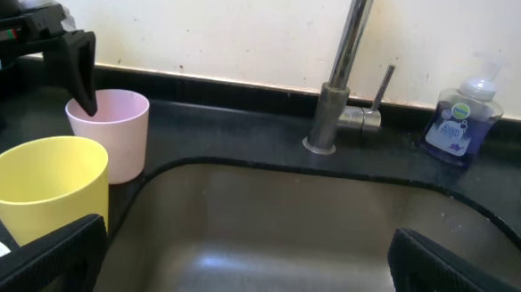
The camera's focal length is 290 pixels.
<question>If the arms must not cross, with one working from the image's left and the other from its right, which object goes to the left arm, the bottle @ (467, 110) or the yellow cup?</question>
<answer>the yellow cup</answer>
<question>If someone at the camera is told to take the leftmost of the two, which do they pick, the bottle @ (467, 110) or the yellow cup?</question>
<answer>the yellow cup</answer>
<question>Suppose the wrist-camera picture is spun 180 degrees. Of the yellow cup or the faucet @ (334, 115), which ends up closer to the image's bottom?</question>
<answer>the faucet</answer>
